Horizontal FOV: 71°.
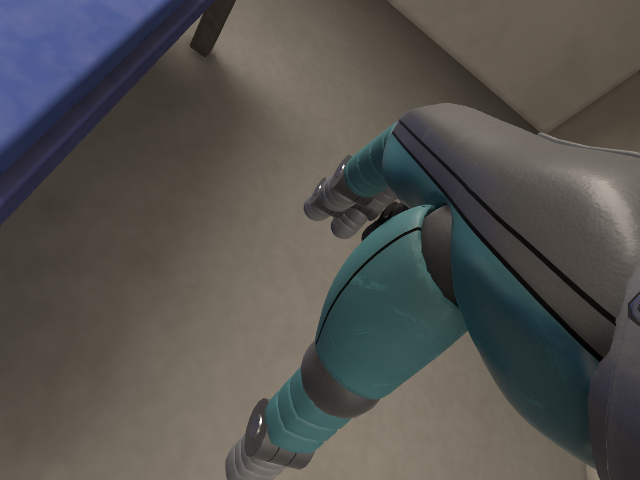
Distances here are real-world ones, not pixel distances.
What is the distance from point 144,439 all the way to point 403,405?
2.978ft

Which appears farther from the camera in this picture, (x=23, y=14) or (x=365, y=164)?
(x=23, y=14)

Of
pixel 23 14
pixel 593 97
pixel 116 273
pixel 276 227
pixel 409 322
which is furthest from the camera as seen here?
pixel 593 97

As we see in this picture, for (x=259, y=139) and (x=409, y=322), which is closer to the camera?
(x=409, y=322)

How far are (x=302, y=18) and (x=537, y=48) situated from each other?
178.8 centimetres

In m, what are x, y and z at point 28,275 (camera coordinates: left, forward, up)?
(0.759, 1.169, -0.092)

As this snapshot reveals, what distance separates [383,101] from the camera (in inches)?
99.60

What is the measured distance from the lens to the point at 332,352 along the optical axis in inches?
4.10

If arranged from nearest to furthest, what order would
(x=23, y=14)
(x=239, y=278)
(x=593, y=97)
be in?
(x=23, y=14) < (x=239, y=278) < (x=593, y=97)

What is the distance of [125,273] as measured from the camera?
4.291ft

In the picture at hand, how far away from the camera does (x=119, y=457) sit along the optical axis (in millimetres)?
1098

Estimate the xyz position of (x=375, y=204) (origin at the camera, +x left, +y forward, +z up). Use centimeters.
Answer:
(-2.6, 20.7, 1.6)

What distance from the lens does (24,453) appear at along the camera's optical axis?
100.5 cm

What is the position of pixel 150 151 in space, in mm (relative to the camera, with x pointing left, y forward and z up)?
(583, 1543, 304)

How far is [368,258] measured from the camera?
3.76 inches

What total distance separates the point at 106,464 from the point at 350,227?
1146 millimetres

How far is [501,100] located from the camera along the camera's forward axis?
3.500 meters

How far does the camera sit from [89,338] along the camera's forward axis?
3.871 feet

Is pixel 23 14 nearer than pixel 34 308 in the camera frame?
Yes

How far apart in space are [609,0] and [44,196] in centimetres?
337.0

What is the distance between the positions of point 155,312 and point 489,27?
3.010 m

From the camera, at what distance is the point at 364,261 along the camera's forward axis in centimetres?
9.6
